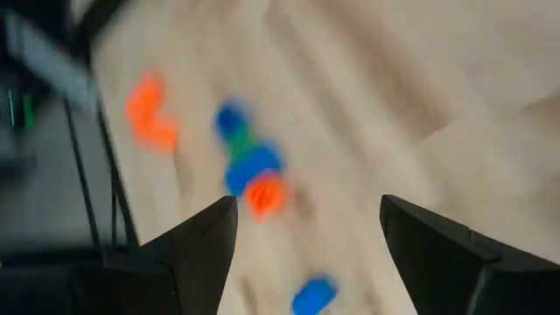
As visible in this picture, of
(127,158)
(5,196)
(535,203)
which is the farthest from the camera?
(5,196)

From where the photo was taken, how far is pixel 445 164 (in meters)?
0.231

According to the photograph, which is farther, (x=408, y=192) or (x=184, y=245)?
(x=408, y=192)

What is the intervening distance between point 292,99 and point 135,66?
11.69 inches

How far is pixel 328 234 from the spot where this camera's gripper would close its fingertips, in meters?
0.174

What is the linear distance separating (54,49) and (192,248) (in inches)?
23.72

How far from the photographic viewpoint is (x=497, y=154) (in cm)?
21.5

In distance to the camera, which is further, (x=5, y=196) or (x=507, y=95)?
(x=5, y=196)

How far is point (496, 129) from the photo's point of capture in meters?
0.217

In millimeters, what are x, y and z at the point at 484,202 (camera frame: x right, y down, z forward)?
(153, 34, 217)

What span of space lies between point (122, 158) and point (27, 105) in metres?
0.293

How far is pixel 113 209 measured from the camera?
43.5 centimetres

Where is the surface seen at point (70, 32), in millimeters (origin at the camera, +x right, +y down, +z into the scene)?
(-398, -232, 522)

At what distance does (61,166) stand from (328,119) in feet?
1.661

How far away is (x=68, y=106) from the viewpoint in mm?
522

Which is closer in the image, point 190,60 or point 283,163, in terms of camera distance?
point 283,163

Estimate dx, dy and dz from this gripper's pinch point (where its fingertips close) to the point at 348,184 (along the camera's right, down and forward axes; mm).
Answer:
(49, 6, 158)

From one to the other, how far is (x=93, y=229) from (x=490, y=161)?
0.533 meters

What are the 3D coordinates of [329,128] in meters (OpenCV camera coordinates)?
(0.044, -0.030, 0.282)

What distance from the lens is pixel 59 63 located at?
481mm

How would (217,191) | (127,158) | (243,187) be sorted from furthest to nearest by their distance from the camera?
(127,158) > (217,191) > (243,187)

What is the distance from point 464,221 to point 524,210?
3.9 cm

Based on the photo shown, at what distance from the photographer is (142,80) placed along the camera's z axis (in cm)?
43.5

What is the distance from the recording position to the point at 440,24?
0.243 metres

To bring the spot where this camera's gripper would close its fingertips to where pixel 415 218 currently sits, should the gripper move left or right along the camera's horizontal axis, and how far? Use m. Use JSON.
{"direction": "right", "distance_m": 0.027}

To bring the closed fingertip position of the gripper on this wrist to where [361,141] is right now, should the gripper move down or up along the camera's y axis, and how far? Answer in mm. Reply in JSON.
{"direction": "up", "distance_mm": 34}

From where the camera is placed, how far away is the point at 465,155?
225mm
